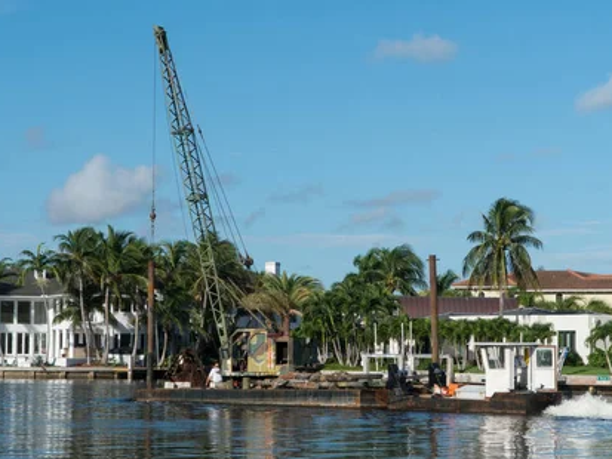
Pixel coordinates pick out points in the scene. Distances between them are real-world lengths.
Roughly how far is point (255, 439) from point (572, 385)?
3217cm

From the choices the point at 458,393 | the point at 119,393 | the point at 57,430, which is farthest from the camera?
the point at 119,393

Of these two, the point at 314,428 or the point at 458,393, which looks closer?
the point at 314,428

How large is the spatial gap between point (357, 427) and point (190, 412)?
1280 cm

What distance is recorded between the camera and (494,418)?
47065mm

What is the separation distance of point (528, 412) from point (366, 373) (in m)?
25.3

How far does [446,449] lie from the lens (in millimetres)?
34441

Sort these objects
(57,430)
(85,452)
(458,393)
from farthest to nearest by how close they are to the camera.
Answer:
(458,393), (57,430), (85,452)

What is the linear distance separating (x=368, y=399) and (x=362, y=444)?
58.2ft

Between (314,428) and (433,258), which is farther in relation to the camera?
(433,258)

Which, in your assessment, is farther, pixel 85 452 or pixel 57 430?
pixel 57 430

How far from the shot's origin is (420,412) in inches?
2000

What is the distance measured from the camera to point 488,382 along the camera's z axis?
50.6 meters

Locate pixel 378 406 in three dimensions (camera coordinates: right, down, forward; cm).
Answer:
(291, 710, 5304)

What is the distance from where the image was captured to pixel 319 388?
58.6 meters

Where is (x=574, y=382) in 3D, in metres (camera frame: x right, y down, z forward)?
(13.78, 7.88, 67.90)

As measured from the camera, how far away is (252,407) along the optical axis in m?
57.2

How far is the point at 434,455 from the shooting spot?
32821 mm

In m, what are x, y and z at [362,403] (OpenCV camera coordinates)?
(2.29, 7.09, 53.86)

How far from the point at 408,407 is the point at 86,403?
1735cm

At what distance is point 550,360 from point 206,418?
1325 cm

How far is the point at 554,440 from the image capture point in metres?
36.8

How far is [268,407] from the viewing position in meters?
57.0
